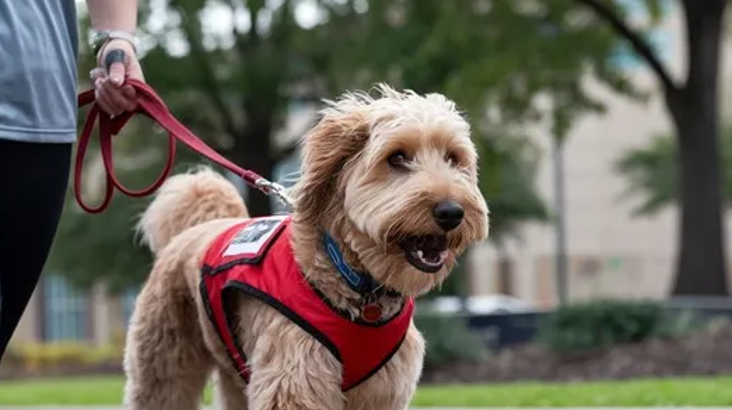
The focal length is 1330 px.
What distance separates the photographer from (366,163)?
4157 millimetres

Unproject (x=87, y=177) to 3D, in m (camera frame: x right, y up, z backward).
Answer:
(-5.88, 0.59, -28.12)

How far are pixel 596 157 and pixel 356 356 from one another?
64.0 metres

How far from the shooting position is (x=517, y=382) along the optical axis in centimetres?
1314

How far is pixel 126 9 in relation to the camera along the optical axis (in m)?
4.04

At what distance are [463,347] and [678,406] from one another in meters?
7.20

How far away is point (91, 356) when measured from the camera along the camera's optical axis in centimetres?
3121

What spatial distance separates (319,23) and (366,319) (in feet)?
69.5

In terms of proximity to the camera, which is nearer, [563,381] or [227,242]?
[227,242]

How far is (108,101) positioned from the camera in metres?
4.33

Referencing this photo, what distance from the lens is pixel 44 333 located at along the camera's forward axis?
213 feet

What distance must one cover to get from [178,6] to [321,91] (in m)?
3.29

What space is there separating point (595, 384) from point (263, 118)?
16.6m

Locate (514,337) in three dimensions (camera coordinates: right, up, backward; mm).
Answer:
(2825, -2532, -25404)

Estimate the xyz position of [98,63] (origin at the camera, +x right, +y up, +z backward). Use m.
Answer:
(-0.84, 0.44, -4.18)

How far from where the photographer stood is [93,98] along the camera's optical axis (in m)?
4.49

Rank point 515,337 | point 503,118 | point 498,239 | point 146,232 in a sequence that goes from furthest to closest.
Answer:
point 498,239
point 515,337
point 503,118
point 146,232

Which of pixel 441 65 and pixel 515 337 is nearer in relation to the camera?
pixel 441 65

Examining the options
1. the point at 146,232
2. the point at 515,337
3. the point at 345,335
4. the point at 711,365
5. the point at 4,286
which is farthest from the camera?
the point at 515,337

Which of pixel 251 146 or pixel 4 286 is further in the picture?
pixel 251 146

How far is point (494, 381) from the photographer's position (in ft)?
44.8

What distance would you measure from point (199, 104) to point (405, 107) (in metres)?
23.1

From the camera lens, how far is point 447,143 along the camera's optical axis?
4202mm
